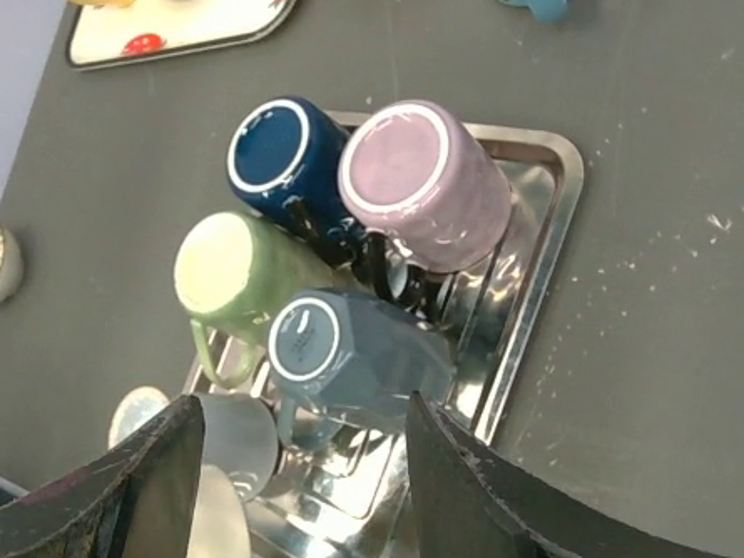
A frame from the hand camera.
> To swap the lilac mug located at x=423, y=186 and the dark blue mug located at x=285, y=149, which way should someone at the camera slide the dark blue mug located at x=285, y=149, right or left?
right
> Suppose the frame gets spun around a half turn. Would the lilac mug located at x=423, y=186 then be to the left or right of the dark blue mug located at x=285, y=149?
left
